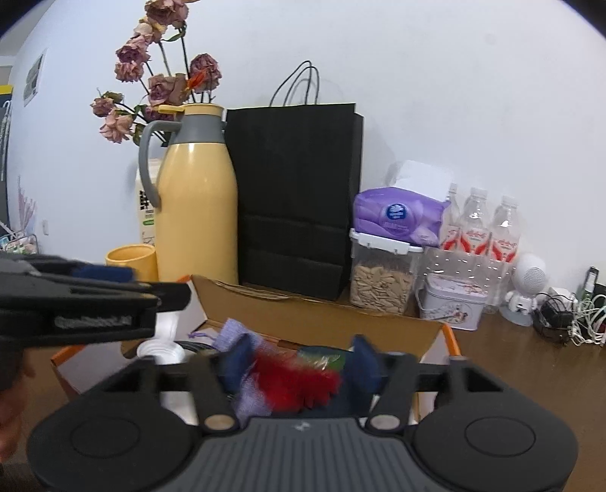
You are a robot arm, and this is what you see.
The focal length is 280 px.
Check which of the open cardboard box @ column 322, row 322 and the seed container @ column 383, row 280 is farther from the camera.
The seed container
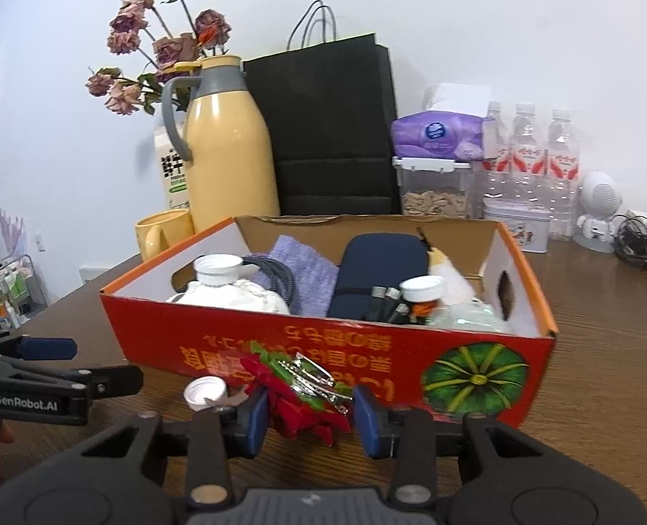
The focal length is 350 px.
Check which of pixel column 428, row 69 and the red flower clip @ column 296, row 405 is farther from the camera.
Pixel column 428, row 69
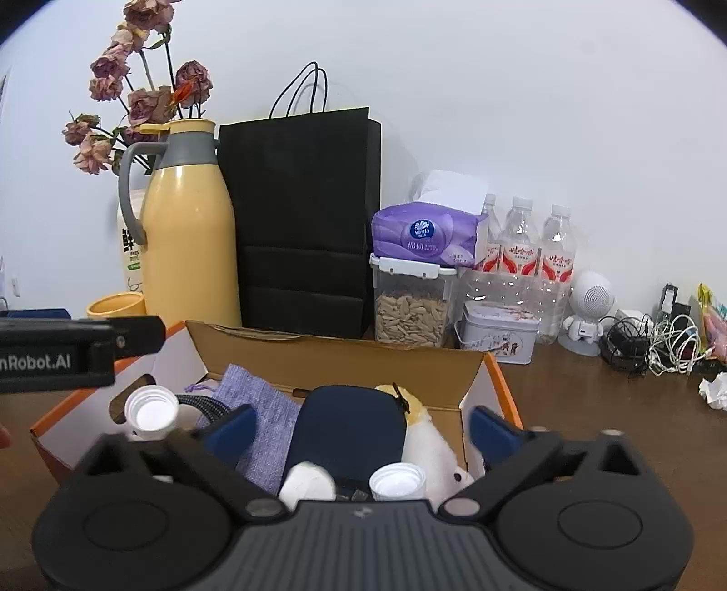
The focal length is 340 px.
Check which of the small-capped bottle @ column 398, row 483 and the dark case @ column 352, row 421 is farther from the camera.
The dark case
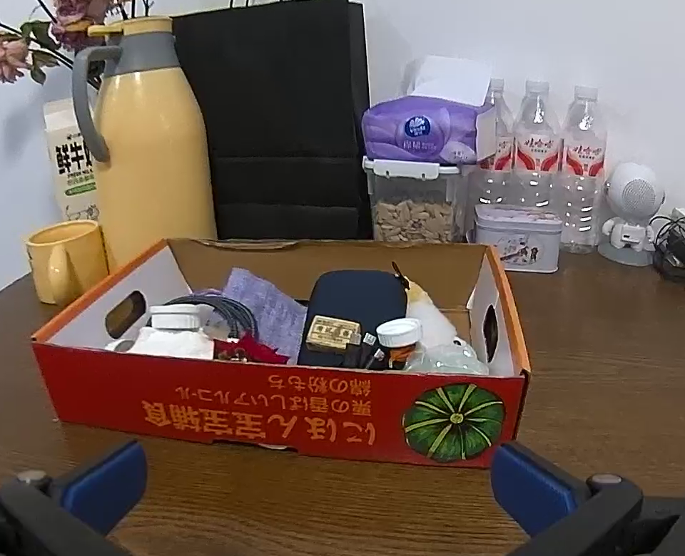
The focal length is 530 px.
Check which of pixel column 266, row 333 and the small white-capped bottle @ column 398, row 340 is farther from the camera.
Pixel column 266, row 333
